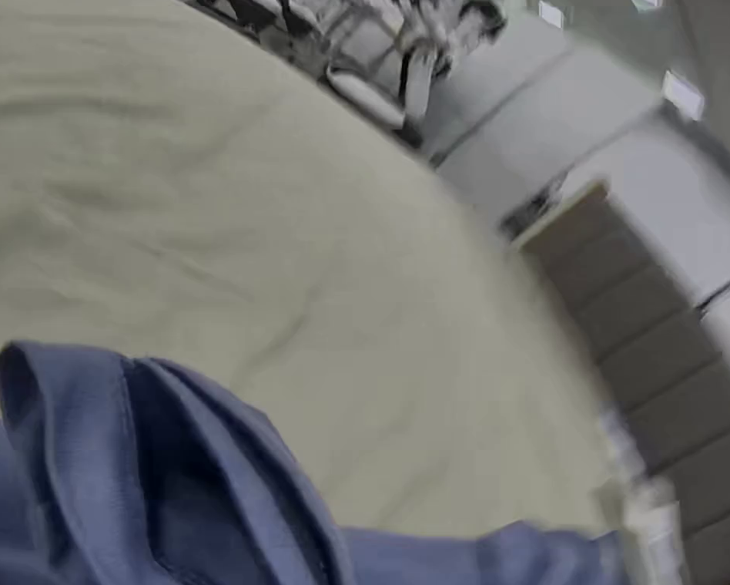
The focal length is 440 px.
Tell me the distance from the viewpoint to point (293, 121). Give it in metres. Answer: ~0.599 m.
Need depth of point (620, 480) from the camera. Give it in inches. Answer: ~27.1 in.
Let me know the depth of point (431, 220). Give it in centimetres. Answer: ~75.9 cm.
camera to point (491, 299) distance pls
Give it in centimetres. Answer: ~71.0 cm.
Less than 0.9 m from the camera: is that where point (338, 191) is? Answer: Yes.
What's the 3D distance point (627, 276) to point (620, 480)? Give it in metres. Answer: ~0.600 m.
